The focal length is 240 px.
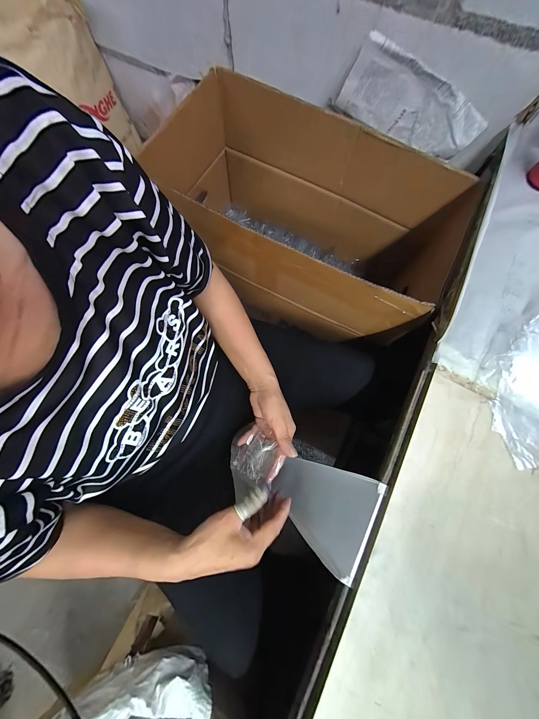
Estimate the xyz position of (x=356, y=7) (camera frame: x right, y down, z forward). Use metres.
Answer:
(0.159, -0.647, 0.448)

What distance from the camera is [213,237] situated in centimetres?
47.1

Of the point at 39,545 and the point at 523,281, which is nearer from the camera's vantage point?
the point at 39,545

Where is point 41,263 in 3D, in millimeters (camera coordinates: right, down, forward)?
(-155, -65, 166)

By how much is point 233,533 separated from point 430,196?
76.4cm

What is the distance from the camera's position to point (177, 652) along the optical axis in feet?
1.282

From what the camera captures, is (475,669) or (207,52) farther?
(207,52)

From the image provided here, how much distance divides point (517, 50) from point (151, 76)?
0.810 metres

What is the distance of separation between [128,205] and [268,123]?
0.555m

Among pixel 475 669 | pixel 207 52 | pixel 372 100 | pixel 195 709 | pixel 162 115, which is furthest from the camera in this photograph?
pixel 162 115

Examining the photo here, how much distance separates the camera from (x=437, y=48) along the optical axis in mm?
453

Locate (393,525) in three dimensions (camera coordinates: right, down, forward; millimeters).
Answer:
(146, 194, 286)

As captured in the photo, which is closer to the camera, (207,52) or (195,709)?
(195,709)

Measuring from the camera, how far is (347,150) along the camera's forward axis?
54.8cm

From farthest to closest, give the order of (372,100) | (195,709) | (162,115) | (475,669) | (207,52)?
(162,115) > (207,52) > (372,100) > (195,709) > (475,669)

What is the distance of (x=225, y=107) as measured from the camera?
0.552 metres

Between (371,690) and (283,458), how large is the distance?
0.777ft

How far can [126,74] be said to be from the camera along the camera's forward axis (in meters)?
0.669

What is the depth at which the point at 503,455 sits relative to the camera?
1.030 ft

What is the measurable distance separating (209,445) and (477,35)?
895 mm

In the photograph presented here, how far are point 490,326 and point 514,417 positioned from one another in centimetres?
13.2

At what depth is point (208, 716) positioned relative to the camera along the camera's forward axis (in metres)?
0.339

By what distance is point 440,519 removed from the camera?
0.948 feet
